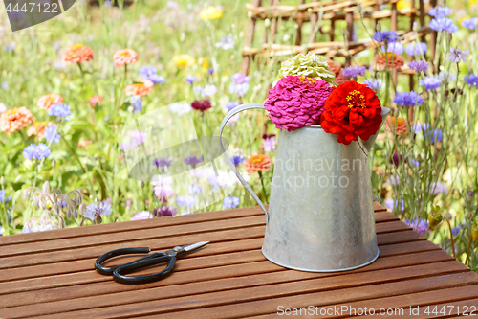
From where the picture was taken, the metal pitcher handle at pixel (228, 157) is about 34.6 inches away.
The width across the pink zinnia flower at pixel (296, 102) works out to 3.5 inches.
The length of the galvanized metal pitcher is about 9.4 inches.
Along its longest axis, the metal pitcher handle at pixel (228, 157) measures 6.0 inches.
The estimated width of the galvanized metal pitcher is 5.6 inches.
